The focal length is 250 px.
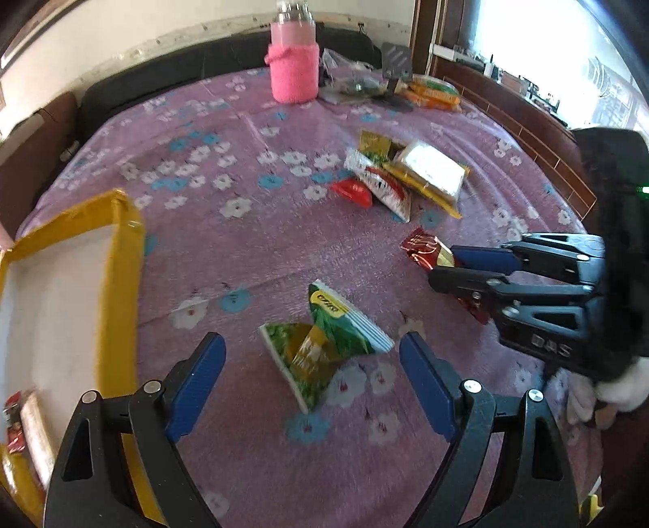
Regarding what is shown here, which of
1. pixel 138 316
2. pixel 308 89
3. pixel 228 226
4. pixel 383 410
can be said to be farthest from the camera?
pixel 308 89

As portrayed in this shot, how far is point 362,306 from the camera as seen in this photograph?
154 mm

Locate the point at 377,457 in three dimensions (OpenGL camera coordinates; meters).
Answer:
(0.035, -0.102, -0.102)

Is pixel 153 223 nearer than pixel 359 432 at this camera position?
No

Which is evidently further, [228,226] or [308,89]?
[308,89]

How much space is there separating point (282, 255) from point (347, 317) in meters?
0.075

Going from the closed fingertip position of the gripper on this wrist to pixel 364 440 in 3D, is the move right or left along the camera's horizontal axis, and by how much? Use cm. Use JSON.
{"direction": "right", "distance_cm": 2.8}

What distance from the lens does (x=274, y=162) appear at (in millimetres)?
235

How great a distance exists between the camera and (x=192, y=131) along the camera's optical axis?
0.258 metres

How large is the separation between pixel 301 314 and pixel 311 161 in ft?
0.530

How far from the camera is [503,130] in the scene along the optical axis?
0.331 m

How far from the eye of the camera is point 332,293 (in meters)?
0.129

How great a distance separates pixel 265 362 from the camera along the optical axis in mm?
132

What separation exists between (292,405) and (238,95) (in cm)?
49.3

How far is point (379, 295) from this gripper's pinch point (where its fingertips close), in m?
0.055

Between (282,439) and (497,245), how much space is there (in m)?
0.233

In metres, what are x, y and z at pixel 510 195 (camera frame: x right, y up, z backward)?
(0.245, 0.087, -0.228)

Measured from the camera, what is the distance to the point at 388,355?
0.136 m

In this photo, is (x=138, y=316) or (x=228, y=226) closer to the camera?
(x=138, y=316)

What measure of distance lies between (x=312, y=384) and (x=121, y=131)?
54.8cm

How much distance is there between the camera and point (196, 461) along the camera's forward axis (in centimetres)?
9.5

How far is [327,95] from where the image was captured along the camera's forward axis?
35.7cm

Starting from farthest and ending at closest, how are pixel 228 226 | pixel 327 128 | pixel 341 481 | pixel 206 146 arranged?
1. pixel 327 128
2. pixel 206 146
3. pixel 228 226
4. pixel 341 481

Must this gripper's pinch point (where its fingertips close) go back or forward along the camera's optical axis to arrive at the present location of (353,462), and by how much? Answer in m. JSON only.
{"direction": "back", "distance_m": 0.030}

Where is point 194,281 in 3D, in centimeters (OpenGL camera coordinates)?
(-8.1, -1.0, -16.0)

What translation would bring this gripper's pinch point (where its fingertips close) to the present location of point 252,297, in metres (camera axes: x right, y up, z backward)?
(-0.037, 0.015, -0.025)

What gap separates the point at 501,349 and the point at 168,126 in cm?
50.8
